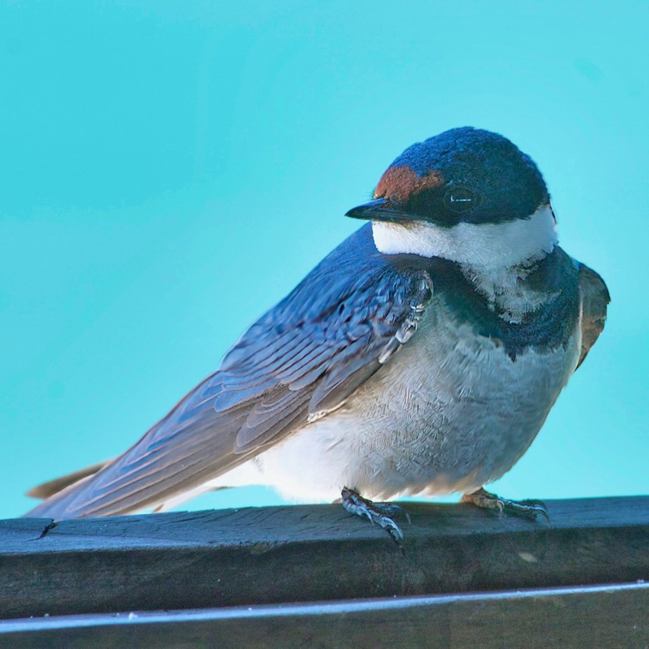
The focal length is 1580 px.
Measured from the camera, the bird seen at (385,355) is 13.1 in away.
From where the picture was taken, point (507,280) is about 13.5 in away.
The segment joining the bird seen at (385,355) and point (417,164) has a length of 1.6 in.
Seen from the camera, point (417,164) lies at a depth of 13.2 in.
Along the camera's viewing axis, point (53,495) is 14.4 in out.
